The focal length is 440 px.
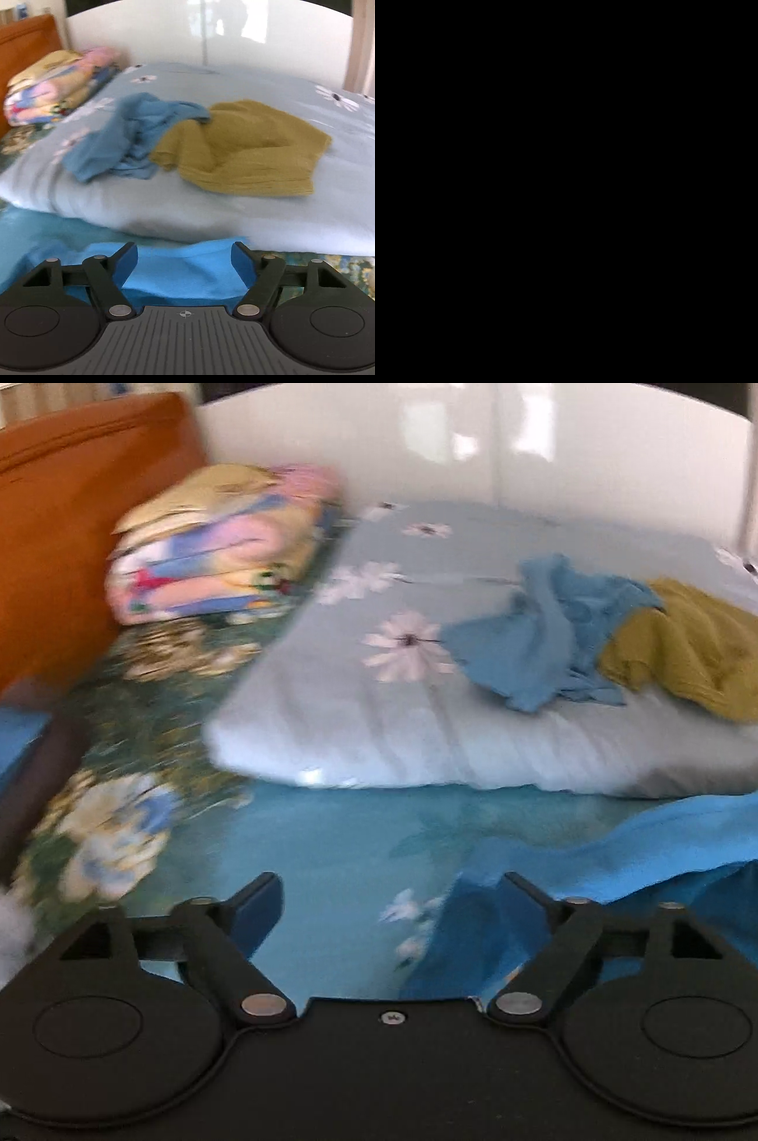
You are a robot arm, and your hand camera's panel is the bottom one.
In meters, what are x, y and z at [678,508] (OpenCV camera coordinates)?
(1.117, -0.978, 1.149)

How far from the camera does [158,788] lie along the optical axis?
51.4 cm

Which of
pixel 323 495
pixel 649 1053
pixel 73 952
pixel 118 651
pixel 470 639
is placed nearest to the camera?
pixel 649 1053

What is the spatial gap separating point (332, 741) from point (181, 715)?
1.012ft

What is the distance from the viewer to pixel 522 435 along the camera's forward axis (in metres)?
1.131

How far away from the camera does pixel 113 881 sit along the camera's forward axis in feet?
1.377

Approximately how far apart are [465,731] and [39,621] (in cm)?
81.9

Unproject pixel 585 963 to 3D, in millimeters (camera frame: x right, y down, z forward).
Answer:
(38, 37, 69)

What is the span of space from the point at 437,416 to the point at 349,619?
1.117 metres

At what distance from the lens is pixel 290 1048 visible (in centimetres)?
5.0

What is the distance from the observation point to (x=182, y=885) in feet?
1.345

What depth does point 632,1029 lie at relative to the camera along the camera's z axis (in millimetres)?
47

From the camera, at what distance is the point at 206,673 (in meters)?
0.691

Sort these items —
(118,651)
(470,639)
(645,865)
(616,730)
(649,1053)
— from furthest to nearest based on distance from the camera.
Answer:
(118,651), (470,639), (616,730), (645,865), (649,1053)

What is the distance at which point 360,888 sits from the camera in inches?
15.37

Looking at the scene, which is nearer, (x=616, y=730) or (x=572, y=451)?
(x=616, y=730)

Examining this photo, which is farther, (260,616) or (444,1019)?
(260,616)

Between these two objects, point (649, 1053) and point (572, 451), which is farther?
point (572, 451)

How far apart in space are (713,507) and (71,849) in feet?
6.928

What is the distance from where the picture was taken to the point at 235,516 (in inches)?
28.26

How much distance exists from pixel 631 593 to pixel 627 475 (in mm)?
1166

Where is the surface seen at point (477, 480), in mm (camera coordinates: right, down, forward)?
(340, -1006, 1288)

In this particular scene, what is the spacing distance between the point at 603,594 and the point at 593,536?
56.2 centimetres
